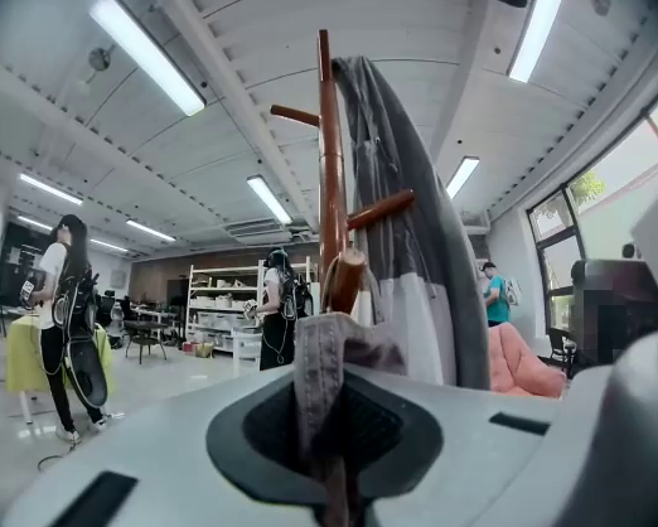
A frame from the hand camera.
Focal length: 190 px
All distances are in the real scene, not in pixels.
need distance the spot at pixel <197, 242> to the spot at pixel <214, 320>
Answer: 2.308 m
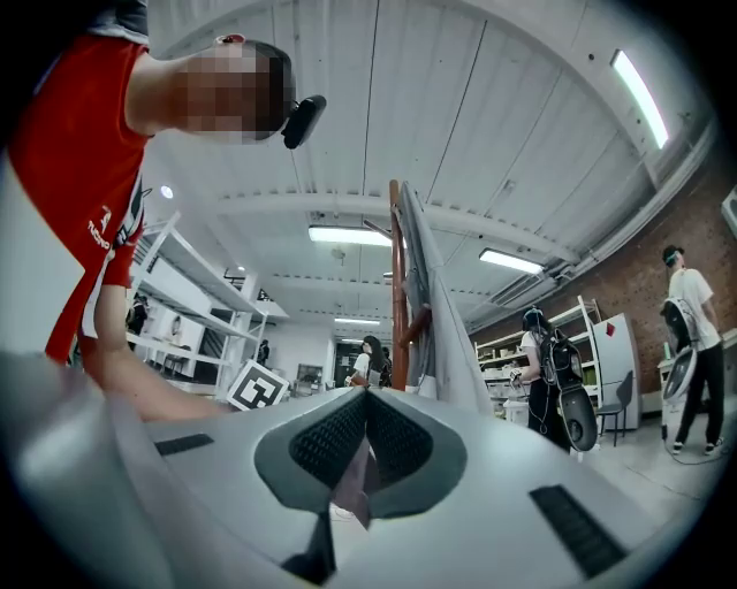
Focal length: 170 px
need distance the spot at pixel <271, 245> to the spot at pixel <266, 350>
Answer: 3.677 m
